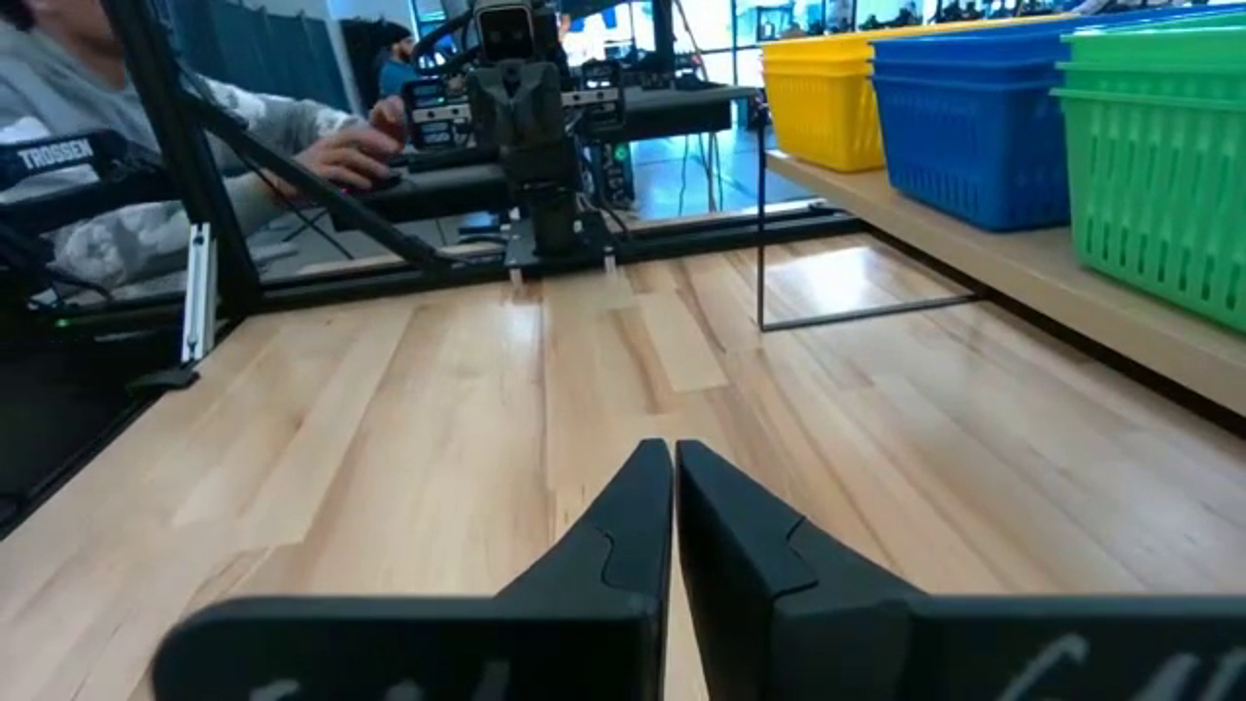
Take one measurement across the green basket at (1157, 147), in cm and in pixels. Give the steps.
Physical size ≈ 5.4 cm
Edges: (1150, 96), (1150, 291)
Apparent size = 291 - 96 = 195 px
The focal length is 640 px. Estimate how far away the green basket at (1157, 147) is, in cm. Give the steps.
Distance = focal length * physical size / apparent size = 640 * 5.4 / 195 = 17.7 cm
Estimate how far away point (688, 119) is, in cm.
104.9
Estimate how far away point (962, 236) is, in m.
0.253
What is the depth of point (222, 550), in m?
0.351
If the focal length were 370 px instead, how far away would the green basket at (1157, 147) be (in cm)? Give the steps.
Distance = focal length * physical size / apparent size = 370 * 5.4 / 195 = 10.2 cm
